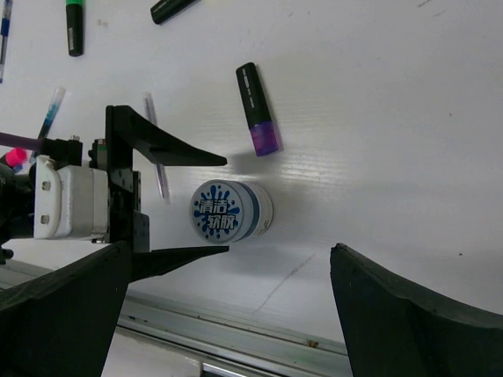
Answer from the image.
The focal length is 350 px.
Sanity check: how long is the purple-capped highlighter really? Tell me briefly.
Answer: Approximately 10cm.
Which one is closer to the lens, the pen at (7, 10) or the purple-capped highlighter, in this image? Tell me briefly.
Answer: Closer: the purple-capped highlighter
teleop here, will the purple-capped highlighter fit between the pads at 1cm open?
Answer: No.
